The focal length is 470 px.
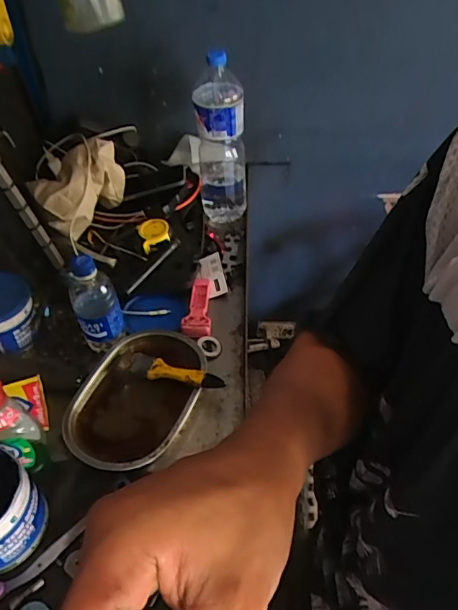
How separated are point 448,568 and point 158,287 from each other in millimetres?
589

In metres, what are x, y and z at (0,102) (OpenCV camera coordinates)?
(-0.367, -0.325, 0.757)

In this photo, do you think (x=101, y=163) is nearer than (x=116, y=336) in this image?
No

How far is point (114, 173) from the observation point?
2.726 ft

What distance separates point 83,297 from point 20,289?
0.127m

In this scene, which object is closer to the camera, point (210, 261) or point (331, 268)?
point (210, 261)

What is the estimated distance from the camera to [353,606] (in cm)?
42.8

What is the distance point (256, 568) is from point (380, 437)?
19.7 cm

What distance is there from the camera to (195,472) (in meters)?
0.204

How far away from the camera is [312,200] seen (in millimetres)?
1134

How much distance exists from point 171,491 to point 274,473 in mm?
48

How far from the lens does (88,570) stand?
0.169 meters

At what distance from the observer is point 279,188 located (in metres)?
1.098

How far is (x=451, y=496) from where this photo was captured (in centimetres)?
25.1

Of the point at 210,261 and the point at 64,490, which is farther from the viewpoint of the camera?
the point at 210,261

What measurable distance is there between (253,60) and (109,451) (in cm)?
65.5

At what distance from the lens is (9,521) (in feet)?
1.539

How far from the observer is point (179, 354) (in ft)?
2.302

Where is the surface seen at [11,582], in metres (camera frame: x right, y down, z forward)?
(-0.228, 0.292, 0.497)

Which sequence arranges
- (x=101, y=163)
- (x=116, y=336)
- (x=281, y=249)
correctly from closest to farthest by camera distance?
(x=116, y=336) → (x=101, y=163) → (x=281, y=249)

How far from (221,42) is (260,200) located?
43.0cm

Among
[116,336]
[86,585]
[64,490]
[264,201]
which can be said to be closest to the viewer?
[86,585]

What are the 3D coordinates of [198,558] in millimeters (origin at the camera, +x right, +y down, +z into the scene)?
(-12, 97, 180)
